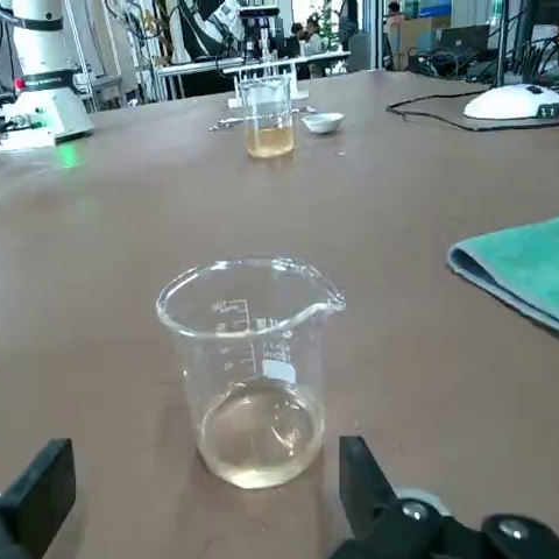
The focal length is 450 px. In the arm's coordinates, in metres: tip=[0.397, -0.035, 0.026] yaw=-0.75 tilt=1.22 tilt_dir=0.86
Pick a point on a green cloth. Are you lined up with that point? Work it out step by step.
Green cloth: pixel (545, 268)
Where the gripper would land, going straight down: (210, 439)
Offset right in the picture ~ 0.188 m
Offset up in the picture ~ 0.122 m
Picture right, in the arm's axes = (cos(yaw), sin(yaw)) = (cos(-0.75), sin(-0.75)) = (0.732, -0.682)
Picture up, in the arm's axes = (-sin(yaw), cos(yaw)) = (0.682, 0.732)
Move = offset right * picture right + offset up * picture up = 0.188 * (0.732, -0.682) + 0.122 * (0.682, 0.732) = (0.221, -0.039) m
Goal = tip + move = (0.397, -0.035) + (0.221, -0.039) = (0.618, -0.074) m
Distance to move = sqrt(0.221**2 + (-0.039)**2) = 0.224 m
Lined up (within 0.02 m)? 0.224 >= 0.02, so no
